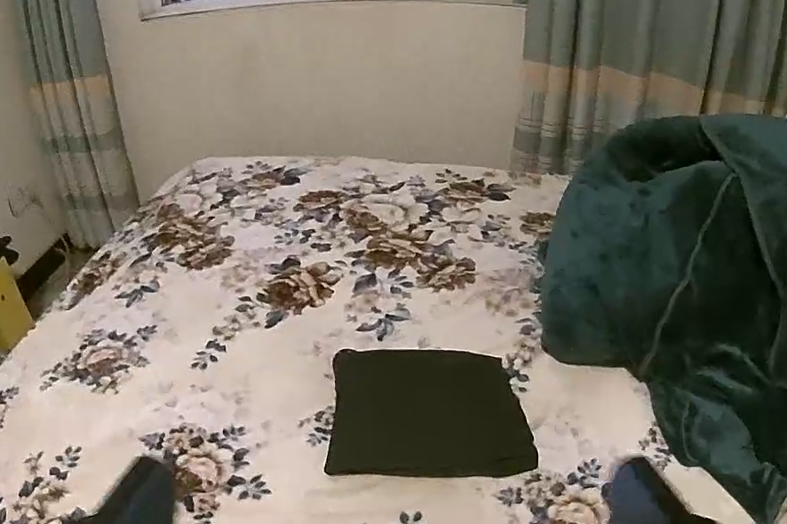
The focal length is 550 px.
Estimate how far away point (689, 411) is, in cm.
79.4
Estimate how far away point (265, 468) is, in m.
0.78
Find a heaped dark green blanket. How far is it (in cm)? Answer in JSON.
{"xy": [742, 303], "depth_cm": 81.6}
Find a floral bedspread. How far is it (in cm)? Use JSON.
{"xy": [298, 267], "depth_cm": 116.8}
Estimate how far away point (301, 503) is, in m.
0.73
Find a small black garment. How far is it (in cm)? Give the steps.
Location: (431, 416)
Edge pixels: (334, 413), (523, 413)
Span in pixels = 523 - 334 = 189 px
Actual span ~ 30.6 cm
Distance from the camera = focal length * actual span / span in pixels = 550 * 30.6 / 189 = 89.0 cm
